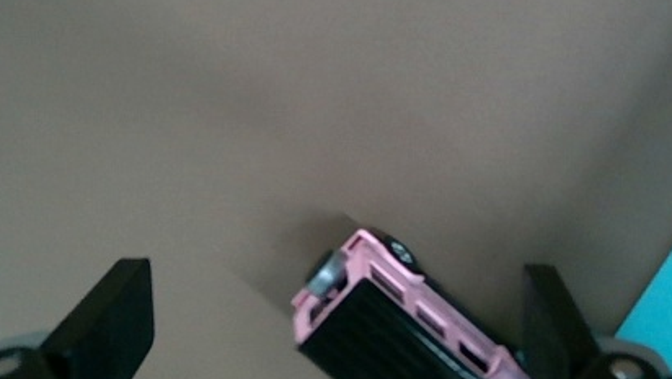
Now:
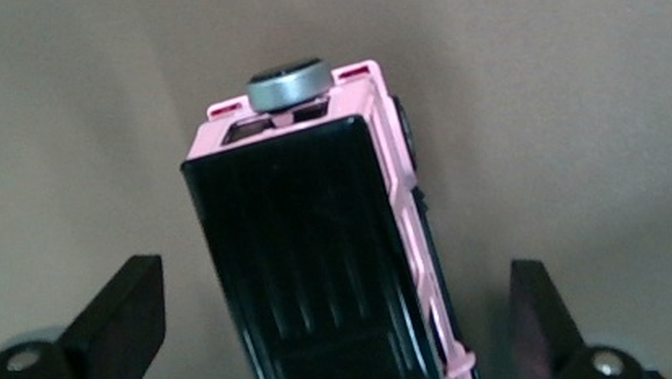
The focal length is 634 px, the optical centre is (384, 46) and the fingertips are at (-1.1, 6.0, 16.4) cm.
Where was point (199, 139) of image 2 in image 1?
[298, 327]
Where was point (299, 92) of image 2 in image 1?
[332, 275]
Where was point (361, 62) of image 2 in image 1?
[355, 233]
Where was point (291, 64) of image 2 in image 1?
[320, 260]
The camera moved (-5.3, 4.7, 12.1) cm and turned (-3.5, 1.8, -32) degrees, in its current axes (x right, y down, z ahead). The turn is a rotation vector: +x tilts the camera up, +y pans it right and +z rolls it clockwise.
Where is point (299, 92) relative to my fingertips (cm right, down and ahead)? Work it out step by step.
In image 1: (332, 275)
Lens distortion: small
Without the rotation = (332, 275) rotated by (3.5, -1.8, 32) degrees = (212, 169)
Disparity in x = 212 − 299 = -87 px
Pixels from centre = 212 − 384 = -172 px
Depth = (focal length × move right − pixels from centre × move ahead) ÷ disparity = (634 × (-5.3) − (-172) × 12.1) ÷ (-87) = (-3360.2 − (-2081.2)) ÷ (-87) = -1279 ÷ (-87) = 14.7 cm
Right of the camera = (x − centre x) × depth ÷ focal length = (299 − 384) × 14.7 ÷ 634 = -2.0 cm
Down from the camera = (y − centre y) × depth ÷ focal length = (92 − 46) × 14.7 ÷ 634 = 1.1 cm
Offset = (right, down, depth) − fingertips = (-2.0, 1.1, 14.7) − (-1.1, 6.0, 16.4) = (-0.9, -4.9, -1.7) cm
If I closed now, would that point be between the fingertips? no
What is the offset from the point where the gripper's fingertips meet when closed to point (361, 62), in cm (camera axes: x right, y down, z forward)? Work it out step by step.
In image 1: (355, 233)
Lens distortion: small
Without the rotation = (355, 233) rotated by (3.5, -1.8, 32) degrees = (253, 146)
Disparity in x = 253 − 361 = -108 px
Pixels from centre = 253 − 384 = -131 px
Depth = (focal length × move right − pixels from centre × move ahead) ÷ disparity = (634 × (-5.3) − (-131) × 12.1) ÷ (-108) = (-3360.2 − (-1585.1)) ÷ (-108) = -1775.1 ÷ (-108) = 16.4 cm
Right of the camera = (x − centre x) × depth ÷ focal length = (361 − 384) × 16.4 ÷ 634 = -0.6 cm
Down from the camera = (y − centre y) × depth ÷ focal length = (62 − 46) × 16.4 ÷ 634 = 0.4 cm
Offset = (right, down, depth) − fingertips = (-0.6, 0.4, 16.4) − (-1.1, 6.0, 16.4) = (0.5, -5.6, 0.0) cm
If I closed now, would that point be between the fingertips? no
